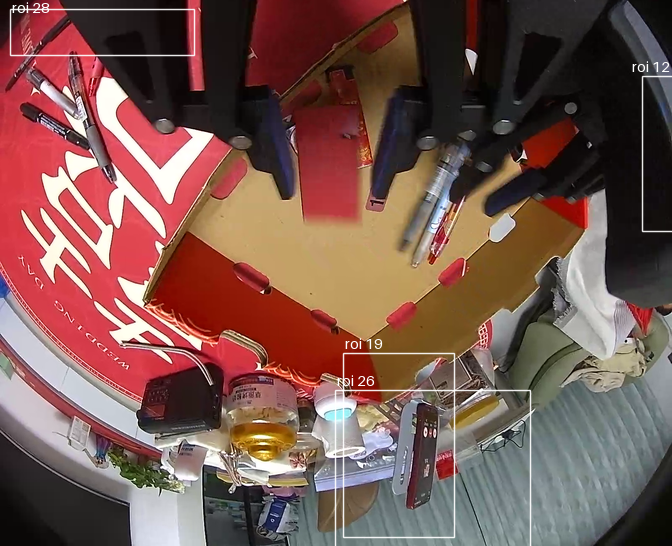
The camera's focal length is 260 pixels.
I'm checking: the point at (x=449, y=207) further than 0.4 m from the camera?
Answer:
nope
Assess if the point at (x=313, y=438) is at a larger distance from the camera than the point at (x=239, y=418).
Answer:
yep
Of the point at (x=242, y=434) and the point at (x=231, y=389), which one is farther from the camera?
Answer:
the point at (x=231, y=389)
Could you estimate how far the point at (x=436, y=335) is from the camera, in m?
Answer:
0.250 m
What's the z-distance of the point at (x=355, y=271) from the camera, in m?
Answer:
0.250 m
